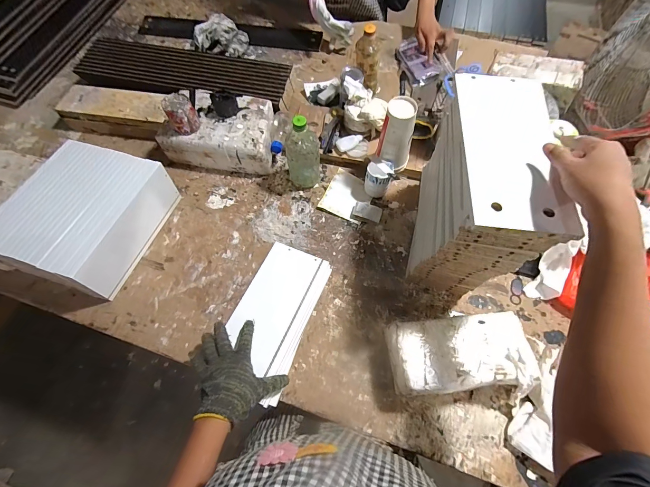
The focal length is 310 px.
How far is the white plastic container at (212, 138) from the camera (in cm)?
83.6
